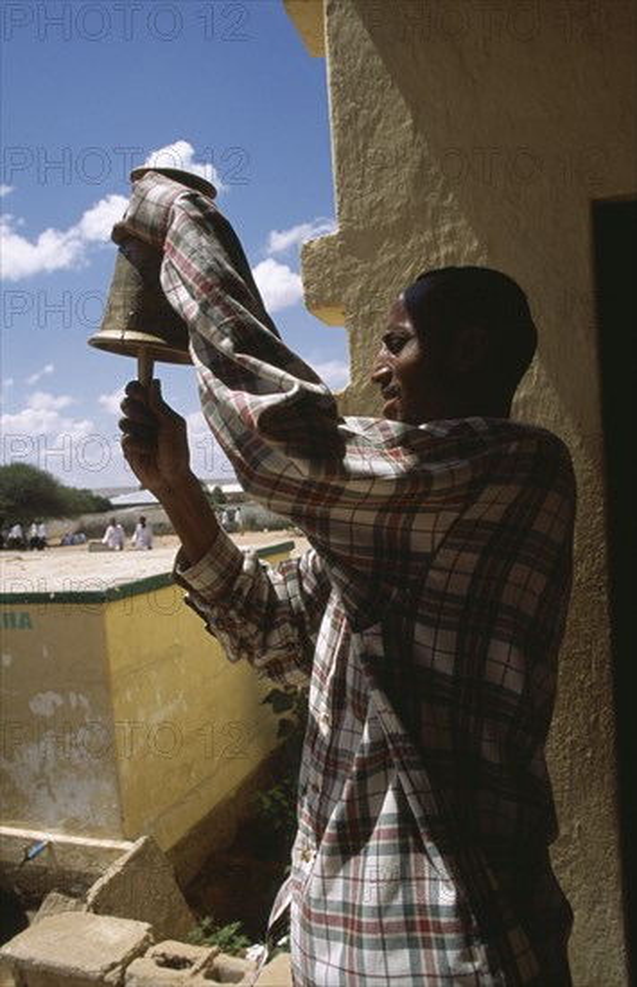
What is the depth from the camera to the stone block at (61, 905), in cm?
468.0
